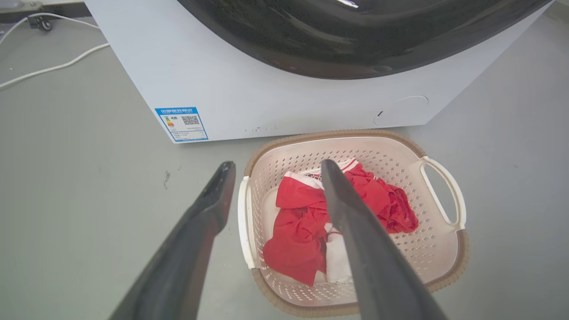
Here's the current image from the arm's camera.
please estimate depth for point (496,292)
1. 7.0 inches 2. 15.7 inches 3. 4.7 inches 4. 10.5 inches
2.
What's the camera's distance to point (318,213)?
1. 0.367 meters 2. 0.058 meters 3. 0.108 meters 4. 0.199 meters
1.
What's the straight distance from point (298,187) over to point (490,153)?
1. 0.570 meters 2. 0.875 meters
1.
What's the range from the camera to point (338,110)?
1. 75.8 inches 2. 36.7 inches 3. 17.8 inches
3.
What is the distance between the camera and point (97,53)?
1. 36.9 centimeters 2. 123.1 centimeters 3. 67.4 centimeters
3.
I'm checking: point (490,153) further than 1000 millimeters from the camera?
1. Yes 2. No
2.
